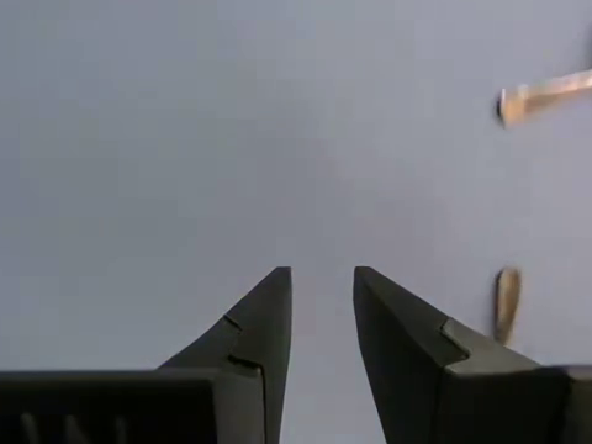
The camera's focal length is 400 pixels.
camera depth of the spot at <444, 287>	25.9 cm
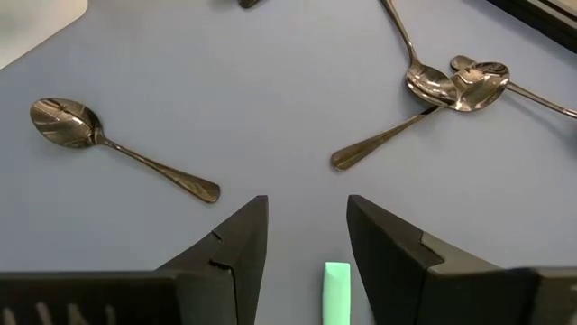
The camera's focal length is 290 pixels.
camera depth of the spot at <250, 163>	25.1 cm
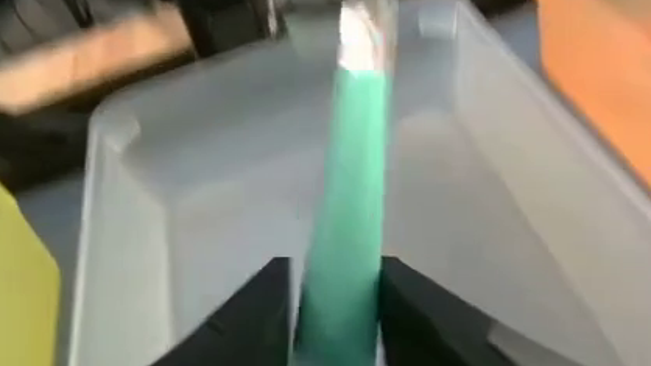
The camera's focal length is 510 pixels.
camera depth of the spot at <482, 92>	24.2 cm
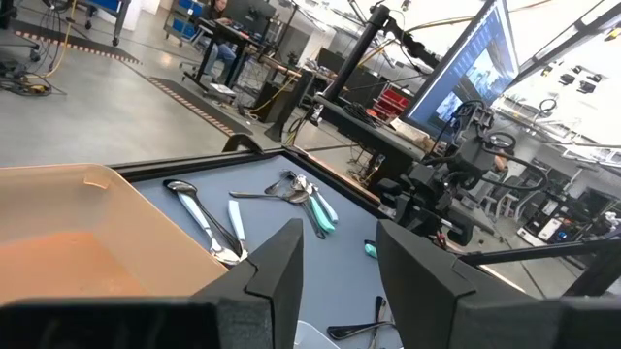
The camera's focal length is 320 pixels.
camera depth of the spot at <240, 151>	65.6 cm
